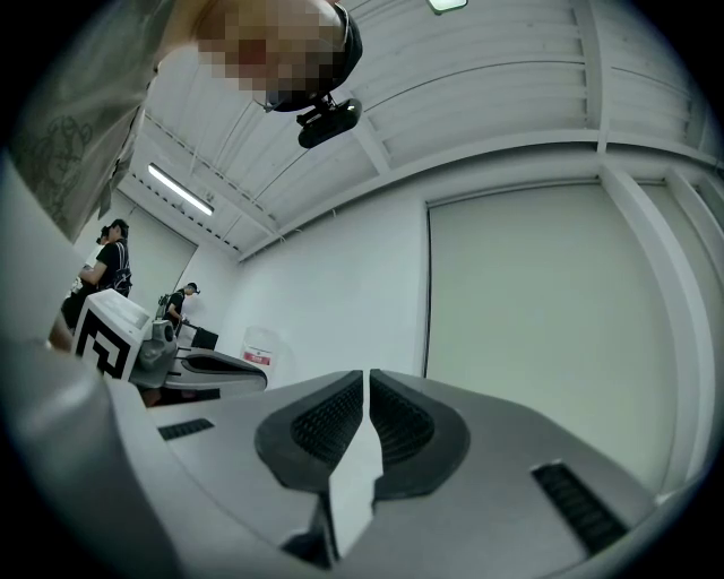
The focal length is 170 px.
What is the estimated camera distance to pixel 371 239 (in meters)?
1.28

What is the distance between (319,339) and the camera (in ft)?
3.58

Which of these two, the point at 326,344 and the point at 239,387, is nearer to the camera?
the point at 239,387

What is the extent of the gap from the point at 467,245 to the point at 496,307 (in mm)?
434

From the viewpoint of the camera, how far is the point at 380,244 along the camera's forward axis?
46.98 inches

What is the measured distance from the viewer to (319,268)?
1472 millimetres

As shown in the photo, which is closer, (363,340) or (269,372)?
(363,340)

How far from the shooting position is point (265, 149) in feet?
4.19

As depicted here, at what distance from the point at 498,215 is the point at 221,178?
291.1 cm

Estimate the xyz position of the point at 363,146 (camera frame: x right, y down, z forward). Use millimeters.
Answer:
(-2, -1093, 1090)

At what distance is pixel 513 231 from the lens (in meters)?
0.84

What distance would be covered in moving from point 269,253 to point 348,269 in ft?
6.16

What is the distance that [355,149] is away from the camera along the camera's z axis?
1.25m

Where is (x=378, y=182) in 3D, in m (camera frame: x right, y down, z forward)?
(0.125, -0.918, 1.337)

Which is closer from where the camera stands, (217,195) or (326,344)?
(326,344)

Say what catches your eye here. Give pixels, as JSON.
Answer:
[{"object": "pale panel", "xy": [532, 329]}]

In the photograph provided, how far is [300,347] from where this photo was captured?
1.16 metres

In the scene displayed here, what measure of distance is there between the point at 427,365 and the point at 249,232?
3.18 metres
